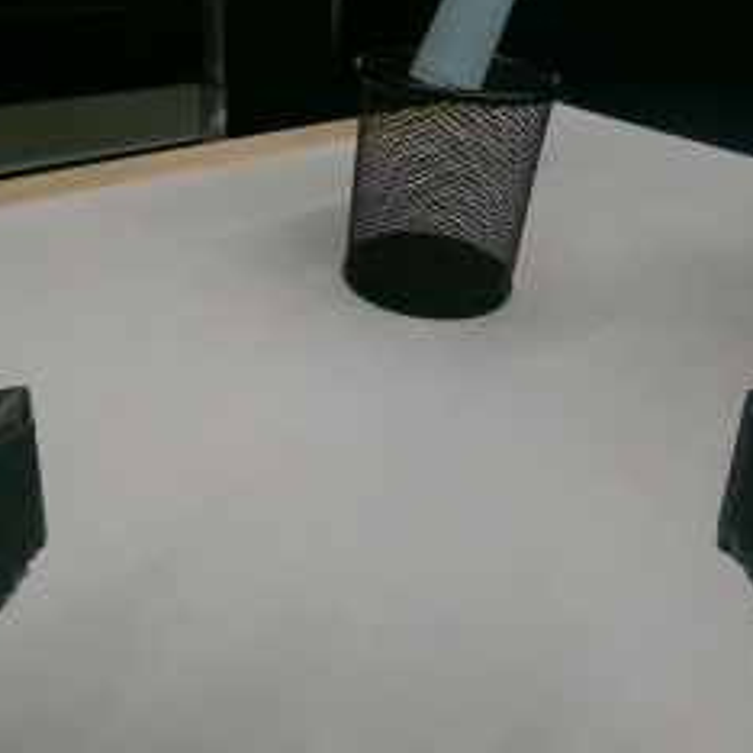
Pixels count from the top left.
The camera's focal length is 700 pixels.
Q1. Say the depth of the cup. Give it in centimeters. Reply in plain English.
A1. The cup sits about 28 cm away.

Q2. From this vantage point, how far off is the brush handle in centimeters? Reply in plain English.
A2. Roughly 27 cm from the viewpoint.

Q3. How wide is the cup, for grasping purposes in centimeters? Reply in plain English.
A3. 7 cm wide.

